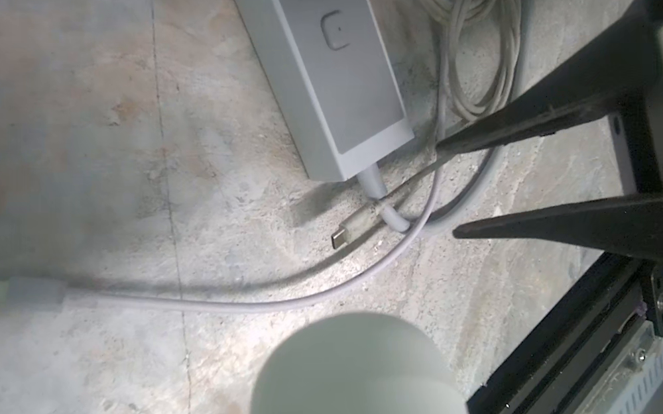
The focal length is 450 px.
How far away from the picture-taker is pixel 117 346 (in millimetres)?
173

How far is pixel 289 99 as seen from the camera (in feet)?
0.613

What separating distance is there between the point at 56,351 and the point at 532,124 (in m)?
0.189

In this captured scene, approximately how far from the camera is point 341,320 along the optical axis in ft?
0.276

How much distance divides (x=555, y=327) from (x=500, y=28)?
7.76 inches

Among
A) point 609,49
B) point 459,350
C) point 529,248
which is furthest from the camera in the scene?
point 529,248

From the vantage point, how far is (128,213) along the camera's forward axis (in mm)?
172

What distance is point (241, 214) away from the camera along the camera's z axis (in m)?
0.194

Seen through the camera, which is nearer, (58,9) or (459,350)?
(58,9)

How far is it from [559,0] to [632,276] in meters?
0.219

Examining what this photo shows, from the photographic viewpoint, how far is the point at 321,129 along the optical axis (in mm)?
179

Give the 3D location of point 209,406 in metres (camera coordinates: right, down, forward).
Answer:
(-0.051, 0.080, 0.192)

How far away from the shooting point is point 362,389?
0.073 metres

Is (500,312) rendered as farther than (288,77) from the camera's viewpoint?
Yes

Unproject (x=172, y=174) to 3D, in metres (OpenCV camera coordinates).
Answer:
(-0.062, -0.012, 0.179)

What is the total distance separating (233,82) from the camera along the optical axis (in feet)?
0.620

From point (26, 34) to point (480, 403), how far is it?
287 millimetres

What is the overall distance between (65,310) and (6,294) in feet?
0.059

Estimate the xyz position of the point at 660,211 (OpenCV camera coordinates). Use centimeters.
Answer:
(10.7, 0.2, 13.9)

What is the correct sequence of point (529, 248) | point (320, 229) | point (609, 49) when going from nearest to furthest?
point (609, 49), point (320, 229), point (529, 248)

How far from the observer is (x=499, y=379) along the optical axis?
0.933 ft

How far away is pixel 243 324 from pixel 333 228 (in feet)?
0.192

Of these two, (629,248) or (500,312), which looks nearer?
(629,248)
